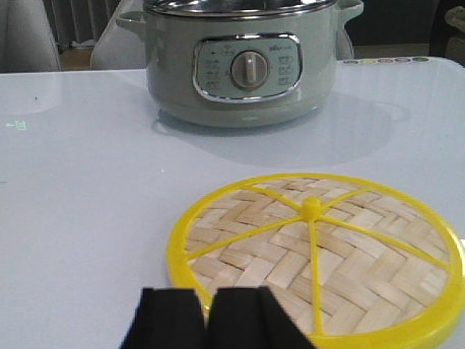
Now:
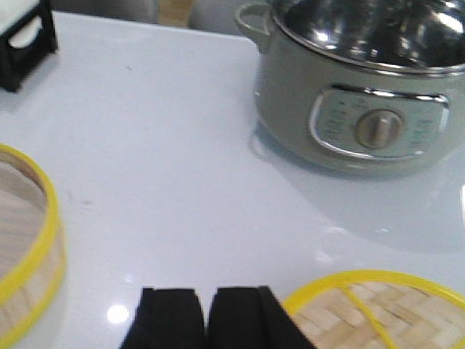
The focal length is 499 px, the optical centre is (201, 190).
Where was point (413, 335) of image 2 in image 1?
[306, 194]
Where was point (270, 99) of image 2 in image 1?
[160, 76]
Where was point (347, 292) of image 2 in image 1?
[248, 188]
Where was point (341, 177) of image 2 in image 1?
[236, 133]
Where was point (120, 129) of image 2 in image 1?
[30, 135]
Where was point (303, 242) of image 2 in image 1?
[208, 176]
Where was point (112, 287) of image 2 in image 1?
[31, 231]
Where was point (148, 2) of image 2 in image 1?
[50, 56]
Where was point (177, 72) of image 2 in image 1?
[81, 95]
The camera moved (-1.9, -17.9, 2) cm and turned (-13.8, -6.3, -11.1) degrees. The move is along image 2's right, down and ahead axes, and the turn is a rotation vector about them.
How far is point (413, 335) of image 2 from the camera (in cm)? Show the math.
In image 1: (306, 194)
Lens distortion: small
With the camera's turn undone = (306, 194) rotated by (13.8, 6.3, 11.1) degrees = (377, 98)
Disparity in y = 98 - 335 = -237 px
Pixels from centre = 98 - 190 = -92 px
Depth = (focal length * move down - pixels from centre * move ahead) / disparity = (499 * (-17.9) - (-92) * 2) / (-237) = (-8932.1 - (-184)) / (-237) = -8748.1 / (-237) = 36.9 cm
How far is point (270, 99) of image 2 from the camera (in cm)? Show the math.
In image 1: (160, 76)
Lens distortion: small
With the camera's turn undone = (160, 76) rotated by (13.8, 6.3, 11.1) degrees = (251, -61)
Disparity in y = -61 - 99 = -160 px
Pixels from centre = -61 - 190 = -251 px
Depth = (focal length * move down - pixels from centre * move ahead) / disparity = (499 * (-17.9) - (-251) * 2) / (-160) = (-8932.1 - (-502)) / (-160) = -8430.1 / (-160) = 52.7 cm
